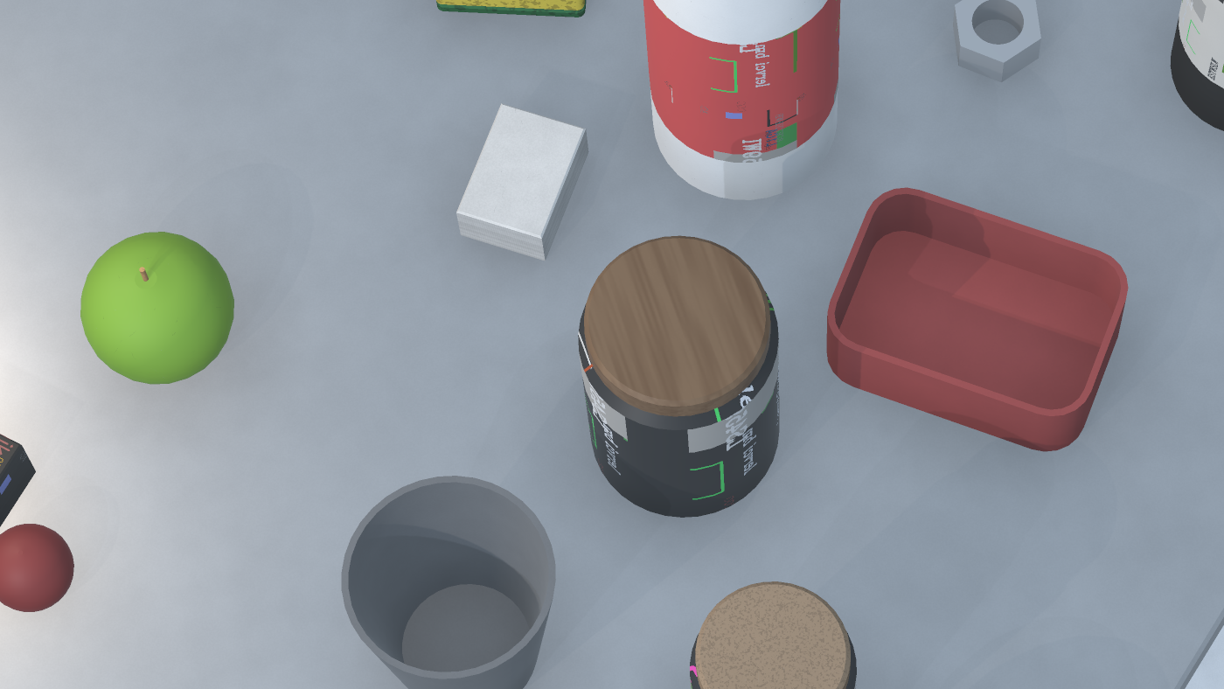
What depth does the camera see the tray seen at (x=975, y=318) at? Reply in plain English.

The camera sees the tray seen at (x=975, y=318) at a depth of 1.64 m.

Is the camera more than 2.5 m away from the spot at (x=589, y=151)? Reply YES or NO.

NO.

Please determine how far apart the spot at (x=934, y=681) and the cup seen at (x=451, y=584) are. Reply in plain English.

The distance from the spot at (x=934, y=681) to the cup seen at (x=451, y=584) is 0.22 m.

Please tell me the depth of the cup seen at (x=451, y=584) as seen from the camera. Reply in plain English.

The scene depth at the cup seen at (x=451, y=584) is 1.60 m.

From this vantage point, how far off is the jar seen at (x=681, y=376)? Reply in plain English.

From the viewpoint of this photo, the jar seen at (x=681, y=376) is 1.50 m away.

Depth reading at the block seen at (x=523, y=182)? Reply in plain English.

Measured from the camera, the block seen at (x=523, y=182) is 1.65 m away.

